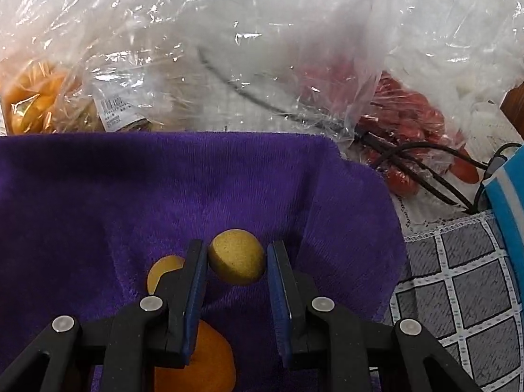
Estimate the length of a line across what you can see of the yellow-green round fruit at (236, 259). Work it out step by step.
True size ≈ 2.3 cm
Edge pixels: (236, 229), (236, 284)
Size in the image = 284 - 229 = 55 px
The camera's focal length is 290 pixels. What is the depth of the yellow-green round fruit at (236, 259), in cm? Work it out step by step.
Distance = focal length · true size / size in the image = 290 · 2.3 / 55 = 12.1 cm
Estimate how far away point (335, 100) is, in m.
0.164
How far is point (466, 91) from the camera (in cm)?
19.8
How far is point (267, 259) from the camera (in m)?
0.111
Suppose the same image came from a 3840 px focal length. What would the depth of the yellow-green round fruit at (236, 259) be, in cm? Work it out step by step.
Distance = focal length · true size / size in the image = 3840 · 2.3 / 55 = 160.6 cm
